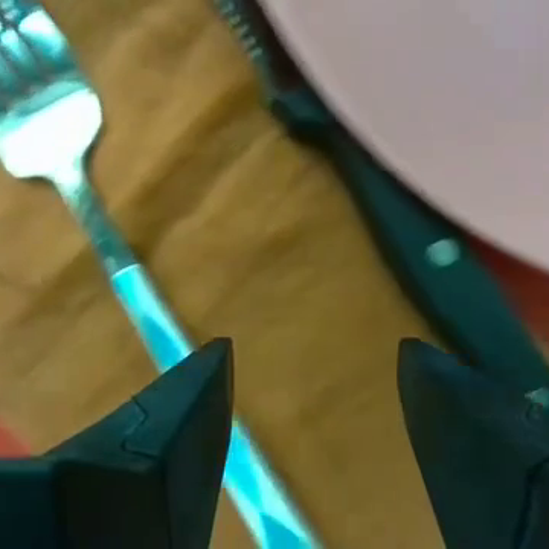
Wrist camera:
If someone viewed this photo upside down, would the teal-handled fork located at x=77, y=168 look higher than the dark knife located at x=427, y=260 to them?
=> no
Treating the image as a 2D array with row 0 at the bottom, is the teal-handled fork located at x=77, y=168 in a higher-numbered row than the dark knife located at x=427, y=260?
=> yes
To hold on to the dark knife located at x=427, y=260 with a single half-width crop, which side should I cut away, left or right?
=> left
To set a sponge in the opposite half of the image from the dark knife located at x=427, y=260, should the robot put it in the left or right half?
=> left
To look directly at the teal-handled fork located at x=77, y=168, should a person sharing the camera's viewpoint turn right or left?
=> left
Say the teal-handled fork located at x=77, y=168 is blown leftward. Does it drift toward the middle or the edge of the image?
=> the edge
